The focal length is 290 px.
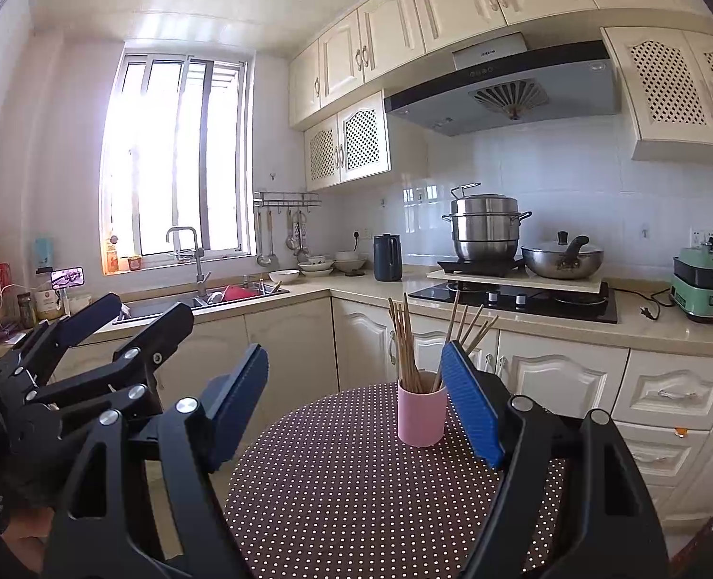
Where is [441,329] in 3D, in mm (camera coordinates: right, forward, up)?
(282, 941, -134)

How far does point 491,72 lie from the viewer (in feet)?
2.179

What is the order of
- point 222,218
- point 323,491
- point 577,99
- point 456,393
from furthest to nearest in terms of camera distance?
point 222,218 → point 577,99 → point 323,491 → point 456,393

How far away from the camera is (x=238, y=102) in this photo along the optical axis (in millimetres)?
1540

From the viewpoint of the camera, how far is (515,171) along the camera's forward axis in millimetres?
1138

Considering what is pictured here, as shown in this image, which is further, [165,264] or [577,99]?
[165,264]

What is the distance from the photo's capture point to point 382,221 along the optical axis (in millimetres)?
1856

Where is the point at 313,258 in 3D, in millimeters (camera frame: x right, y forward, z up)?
(-273, 1831, 196)

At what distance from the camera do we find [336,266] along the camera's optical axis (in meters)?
1.863

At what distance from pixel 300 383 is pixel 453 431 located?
98.1 centimetres

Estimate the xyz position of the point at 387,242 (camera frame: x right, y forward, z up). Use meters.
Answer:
(0.154, 1.420, 0.229)

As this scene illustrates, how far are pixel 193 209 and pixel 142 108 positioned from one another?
75.9 cm

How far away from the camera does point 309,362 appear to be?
1337 millimetres

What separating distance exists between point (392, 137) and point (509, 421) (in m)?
1.447

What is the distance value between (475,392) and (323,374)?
4.558 feet

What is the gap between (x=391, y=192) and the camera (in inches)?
68.71

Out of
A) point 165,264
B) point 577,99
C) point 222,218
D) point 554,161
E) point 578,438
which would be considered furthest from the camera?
point 222,218

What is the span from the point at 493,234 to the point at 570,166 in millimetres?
537

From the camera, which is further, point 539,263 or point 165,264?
point 165,264

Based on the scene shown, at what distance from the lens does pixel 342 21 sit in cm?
114.8

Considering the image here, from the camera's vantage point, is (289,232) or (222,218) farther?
(289,232)

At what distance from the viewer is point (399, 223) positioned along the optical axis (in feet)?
5.765

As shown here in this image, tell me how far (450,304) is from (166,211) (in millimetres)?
1553
